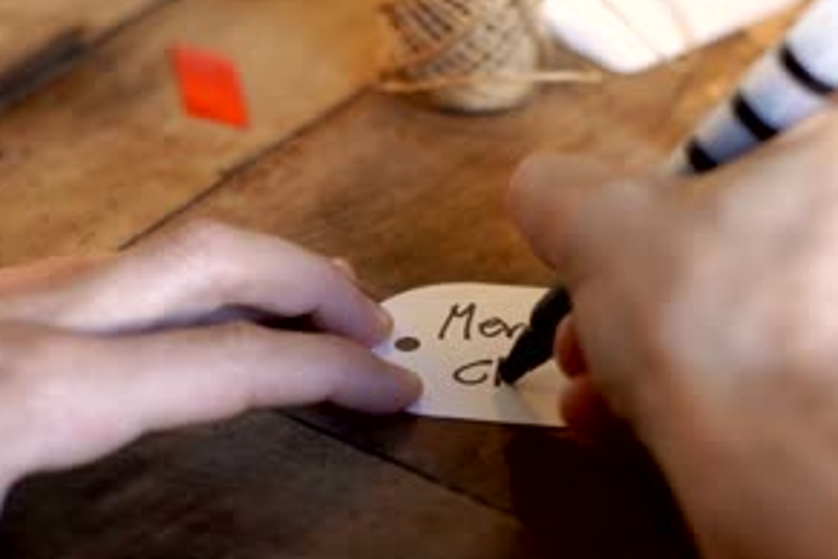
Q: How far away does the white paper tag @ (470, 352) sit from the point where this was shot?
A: 537 millimeters
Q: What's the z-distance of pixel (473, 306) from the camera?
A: 550 millimeters
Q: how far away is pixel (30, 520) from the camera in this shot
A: 494 millimeters
